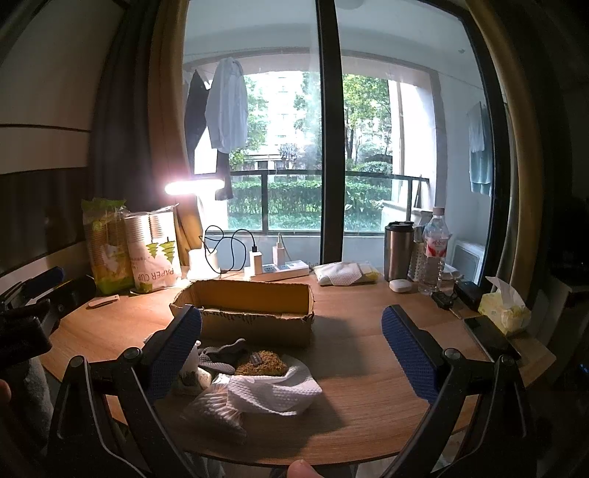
<question>The steel tumbler at (397, 249) closer than the spot at (221, 356)?</question>
<answer>No.</answer>
<question>What distance is pixel (304, 95) from the camera at in inches?</question>
<answer>28.5 inches from the camera.</answer>
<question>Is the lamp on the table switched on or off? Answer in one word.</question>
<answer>On</answer>
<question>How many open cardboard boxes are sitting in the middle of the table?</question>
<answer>One box</answer>
<question>If you stretched a string from the white textured towel at (275, 393) straight to the spot at (221, 356), how long would it be in inches?</question>
<answer>approx 4.5 inches</answer>
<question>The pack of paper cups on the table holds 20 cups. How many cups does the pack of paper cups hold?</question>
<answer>The pack of paper cups holds 20 cups.</answer>
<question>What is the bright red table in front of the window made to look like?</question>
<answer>The table isn't bright red; it is brown with a wood-grain look.</answer>
